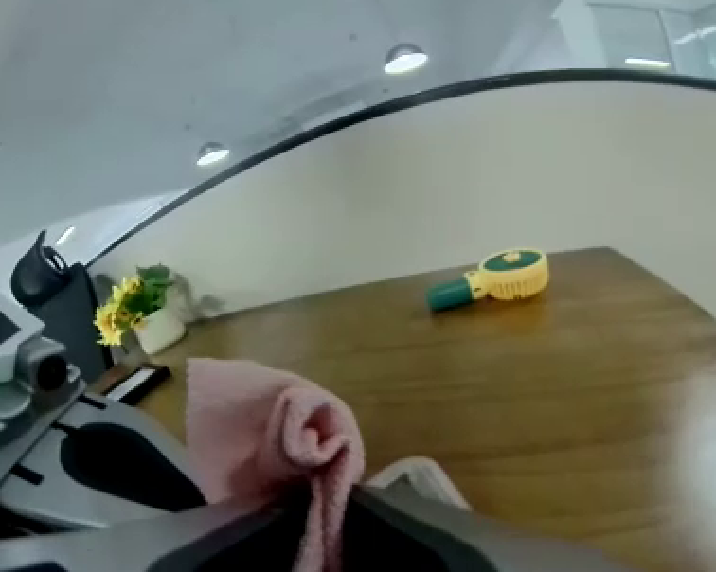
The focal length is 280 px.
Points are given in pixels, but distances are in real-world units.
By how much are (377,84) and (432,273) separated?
5537 mm

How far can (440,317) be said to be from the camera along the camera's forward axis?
1.085 feet

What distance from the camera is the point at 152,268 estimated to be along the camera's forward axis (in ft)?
1.814

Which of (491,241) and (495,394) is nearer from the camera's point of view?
(495,394)

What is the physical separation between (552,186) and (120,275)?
3.289 ft

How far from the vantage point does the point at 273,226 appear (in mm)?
526

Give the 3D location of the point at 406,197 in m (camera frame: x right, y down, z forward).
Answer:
(0.078, -0.142, 0.461)

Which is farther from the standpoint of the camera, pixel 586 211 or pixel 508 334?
pixel 586 211

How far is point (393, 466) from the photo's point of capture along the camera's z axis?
0.131 metres

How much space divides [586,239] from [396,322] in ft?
1.165

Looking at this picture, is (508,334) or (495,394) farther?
(508,334)

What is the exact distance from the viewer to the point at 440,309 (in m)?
0.344

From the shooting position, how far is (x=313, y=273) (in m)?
0.539

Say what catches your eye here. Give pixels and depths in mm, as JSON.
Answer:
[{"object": "cloth", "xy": [273, 430], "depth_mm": 88}]

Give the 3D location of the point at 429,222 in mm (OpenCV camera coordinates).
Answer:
(115, -104, 466)

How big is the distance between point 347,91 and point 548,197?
541.6 centimetres

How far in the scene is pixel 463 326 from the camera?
0.298m

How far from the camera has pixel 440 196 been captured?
449mm
